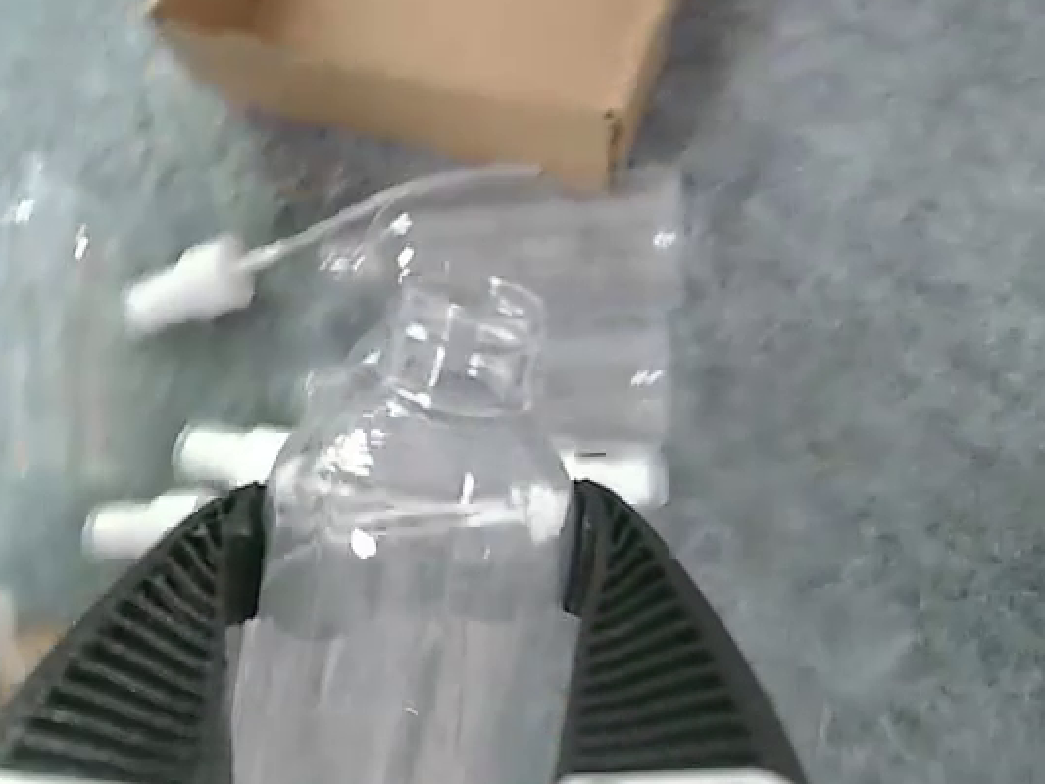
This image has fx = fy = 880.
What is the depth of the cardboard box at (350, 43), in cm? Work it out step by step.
True span ≈ 15.7 cm
Opposite edges: (169, 43), (663, 43)
Span in the image = 663 − 169 = 494 px
Distance from the camera = focal length × true span / span in the image = 880 × 15.7 / 494 = 28.0 cm
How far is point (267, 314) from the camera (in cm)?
31.2
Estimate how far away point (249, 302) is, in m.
0.314
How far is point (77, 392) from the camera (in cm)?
32.5
